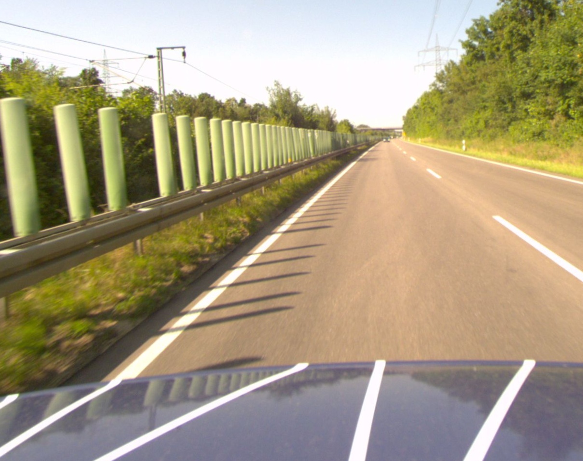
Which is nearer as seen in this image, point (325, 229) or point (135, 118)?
point (325, 229)

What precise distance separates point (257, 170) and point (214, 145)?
2756 millimetres

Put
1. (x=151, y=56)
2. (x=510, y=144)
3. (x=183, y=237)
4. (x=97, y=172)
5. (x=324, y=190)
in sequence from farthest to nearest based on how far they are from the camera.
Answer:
(x=510, y=144) → (x=151, y=56) → (x=324, y=190) → (x=183, y=237) → (x=97, y=172)

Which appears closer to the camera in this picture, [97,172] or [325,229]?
[97,172]

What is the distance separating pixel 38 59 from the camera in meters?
51.9

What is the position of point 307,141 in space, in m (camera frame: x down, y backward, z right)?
(-3.76, -18.58, 0.77)

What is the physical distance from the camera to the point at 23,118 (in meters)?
8.10

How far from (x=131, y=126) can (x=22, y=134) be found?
9.41ft

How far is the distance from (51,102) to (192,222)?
4548 millimetres

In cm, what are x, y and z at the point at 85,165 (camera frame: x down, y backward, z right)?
(-125, -879, -359)

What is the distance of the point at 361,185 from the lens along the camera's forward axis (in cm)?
1485

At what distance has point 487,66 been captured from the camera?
34914 millimetres

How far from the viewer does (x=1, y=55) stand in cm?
4308

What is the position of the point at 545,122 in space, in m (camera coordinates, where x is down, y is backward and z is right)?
(-6.35, -23.94, 15.56)

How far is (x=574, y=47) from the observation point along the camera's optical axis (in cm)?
1563

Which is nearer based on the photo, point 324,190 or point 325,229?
point 325,229

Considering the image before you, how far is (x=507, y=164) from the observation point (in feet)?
64.1

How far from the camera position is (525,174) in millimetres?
15001

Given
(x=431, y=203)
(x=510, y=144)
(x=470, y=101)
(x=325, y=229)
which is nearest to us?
(x=325, y=229)

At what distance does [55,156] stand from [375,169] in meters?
18.1

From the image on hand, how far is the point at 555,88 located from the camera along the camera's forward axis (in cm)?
2202

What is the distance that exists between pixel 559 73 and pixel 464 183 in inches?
449

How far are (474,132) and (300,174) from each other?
120 feet
